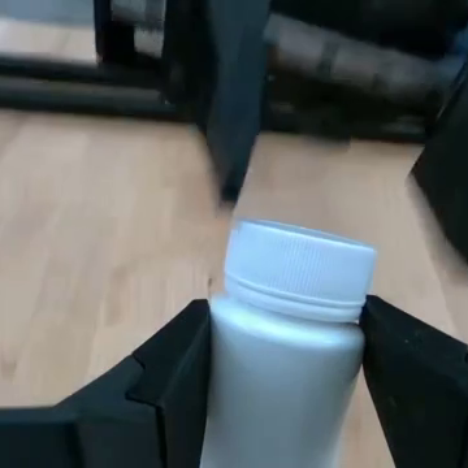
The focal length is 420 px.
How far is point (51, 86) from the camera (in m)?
0.44
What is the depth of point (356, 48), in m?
0.14
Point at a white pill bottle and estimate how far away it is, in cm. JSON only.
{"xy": [287, 339], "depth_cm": 8.4}
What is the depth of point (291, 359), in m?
0.08
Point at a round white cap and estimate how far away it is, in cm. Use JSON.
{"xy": [299, 271], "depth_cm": 8.6}
